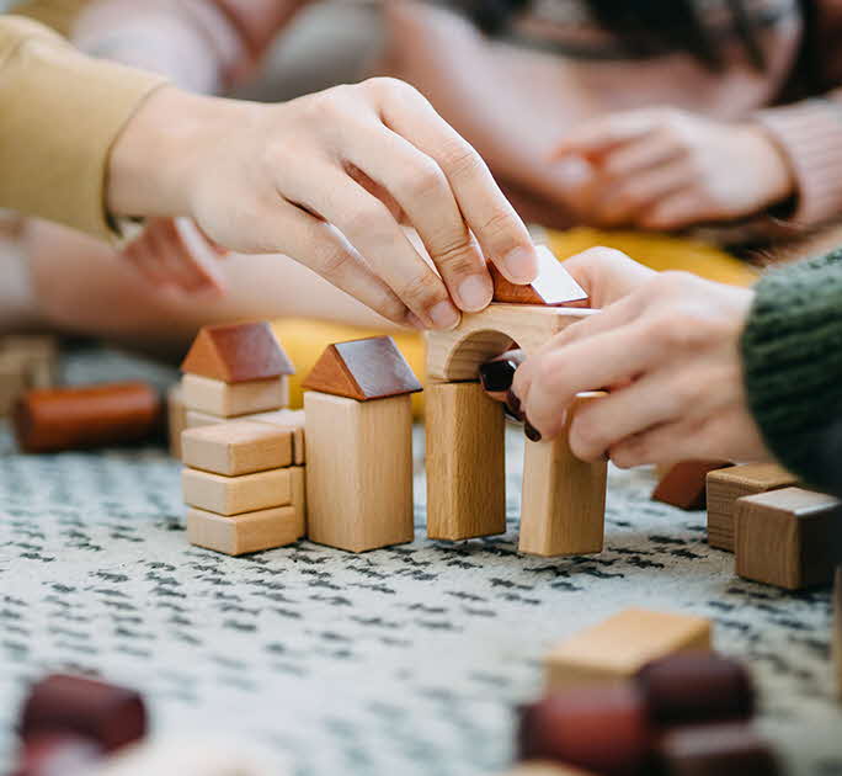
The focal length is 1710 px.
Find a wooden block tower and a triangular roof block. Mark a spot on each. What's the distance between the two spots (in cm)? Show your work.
Wooden block tower: at (360, 445), depth ~ 60.2 cm
Triangular roof block: at (363, 370), depth ~ 60.5 cm
Difference across the image ~ 2.7 cm
Depth difference = 60.5 - 60.2 = 0.3 cm
Straight-line distance = sqrt(difference across the image**2 + depth difference**2) = sqrt(2.7**2 + 0.3**2) = 2.7 cm
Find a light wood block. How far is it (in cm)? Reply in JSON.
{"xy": [623, 647], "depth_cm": 48.4}
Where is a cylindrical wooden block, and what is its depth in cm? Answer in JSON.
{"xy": [85, 416], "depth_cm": 78.5}
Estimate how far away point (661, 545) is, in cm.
61.5
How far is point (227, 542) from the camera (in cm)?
60.8
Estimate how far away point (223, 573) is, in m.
0.587
